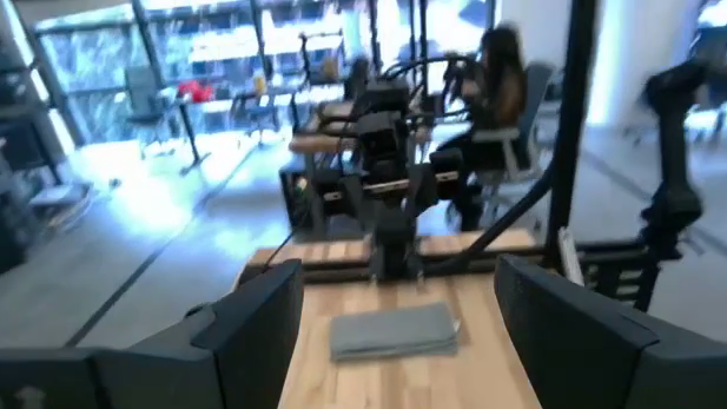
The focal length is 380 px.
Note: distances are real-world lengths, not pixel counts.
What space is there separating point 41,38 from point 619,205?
18.534ft

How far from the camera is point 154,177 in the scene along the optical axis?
4322 millimetres

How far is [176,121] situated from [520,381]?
454.1cm

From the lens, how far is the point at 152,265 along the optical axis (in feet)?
8.80

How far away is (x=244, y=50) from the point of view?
401.4cm

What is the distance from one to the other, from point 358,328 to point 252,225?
253.5 centimetres

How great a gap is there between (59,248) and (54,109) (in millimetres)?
1835

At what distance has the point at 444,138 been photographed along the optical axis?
8.630 feet

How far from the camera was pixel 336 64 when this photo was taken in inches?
141.31

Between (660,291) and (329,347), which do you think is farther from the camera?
(660,291)

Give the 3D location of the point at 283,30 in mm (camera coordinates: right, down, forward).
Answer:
(-819, -1782, 3889)

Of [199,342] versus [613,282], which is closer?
[199,342]

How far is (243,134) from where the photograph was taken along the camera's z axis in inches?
173.09

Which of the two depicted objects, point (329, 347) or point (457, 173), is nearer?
point (457, 173)

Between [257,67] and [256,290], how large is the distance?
173.83 inches

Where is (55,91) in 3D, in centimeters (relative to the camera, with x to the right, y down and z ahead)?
(-330.4, -121.5, 404.9)

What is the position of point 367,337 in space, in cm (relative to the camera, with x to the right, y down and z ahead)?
(0.7, 25.2, 71.9)

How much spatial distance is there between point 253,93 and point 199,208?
1390 millimetres

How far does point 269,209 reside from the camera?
132.99 inches

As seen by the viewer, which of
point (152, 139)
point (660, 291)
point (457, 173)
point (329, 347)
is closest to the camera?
point (457, 173)

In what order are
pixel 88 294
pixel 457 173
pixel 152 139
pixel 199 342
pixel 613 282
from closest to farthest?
1. pixel 199 342
2. pixel 457 173
3. pixel 613 282
4. pixel 88 294
5. pixel 152 139

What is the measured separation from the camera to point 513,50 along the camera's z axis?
2.15m

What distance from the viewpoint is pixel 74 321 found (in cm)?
220.0
